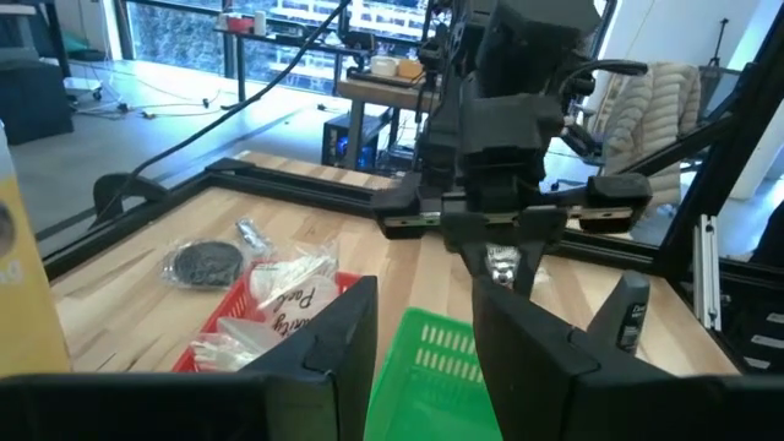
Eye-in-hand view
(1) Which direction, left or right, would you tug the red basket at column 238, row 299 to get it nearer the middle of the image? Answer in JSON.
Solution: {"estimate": "right"}
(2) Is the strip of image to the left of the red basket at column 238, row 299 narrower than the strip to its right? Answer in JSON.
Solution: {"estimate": "yes"}
